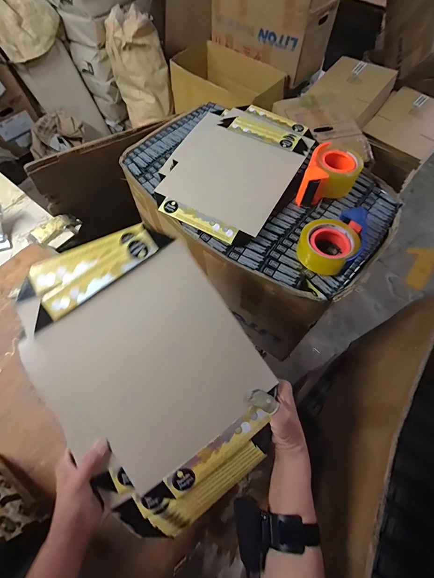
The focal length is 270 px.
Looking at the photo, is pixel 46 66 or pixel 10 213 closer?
pixel 10 213

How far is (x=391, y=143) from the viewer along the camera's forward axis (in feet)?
5.03

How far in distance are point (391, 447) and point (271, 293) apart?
30.6 centimetres

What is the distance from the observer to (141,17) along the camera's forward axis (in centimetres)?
155.2

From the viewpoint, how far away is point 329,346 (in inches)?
60.04

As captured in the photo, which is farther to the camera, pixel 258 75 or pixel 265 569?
pixel 258 75

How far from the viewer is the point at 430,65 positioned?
1.70 metres

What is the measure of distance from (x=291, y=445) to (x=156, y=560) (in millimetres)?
323

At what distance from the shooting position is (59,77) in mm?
1865

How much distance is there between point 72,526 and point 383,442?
1.427 ft

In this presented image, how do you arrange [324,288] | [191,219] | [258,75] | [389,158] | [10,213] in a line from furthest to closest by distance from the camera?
[258,75] > [389,158] > [10,213] > [191,219] > [324,288]

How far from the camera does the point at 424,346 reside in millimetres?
456

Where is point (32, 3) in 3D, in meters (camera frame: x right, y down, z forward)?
(-1.127, -1.739, 1.662)

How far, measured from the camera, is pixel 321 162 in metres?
0.58

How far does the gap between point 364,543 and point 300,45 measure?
78.69 inches

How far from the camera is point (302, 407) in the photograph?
93.0cm

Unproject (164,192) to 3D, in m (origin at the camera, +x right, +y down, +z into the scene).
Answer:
(-0.114, -0.210, 0.591)

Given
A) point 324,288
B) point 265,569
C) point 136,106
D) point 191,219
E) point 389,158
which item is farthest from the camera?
point 136,106

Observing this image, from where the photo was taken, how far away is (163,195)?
579 millimetres

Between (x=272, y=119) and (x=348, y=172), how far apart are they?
0.29 m

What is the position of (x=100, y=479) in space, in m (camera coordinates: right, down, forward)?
(-0.158, 0.258, 0.369)

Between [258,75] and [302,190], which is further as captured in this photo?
[258,75]

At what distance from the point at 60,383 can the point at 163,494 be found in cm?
21.0
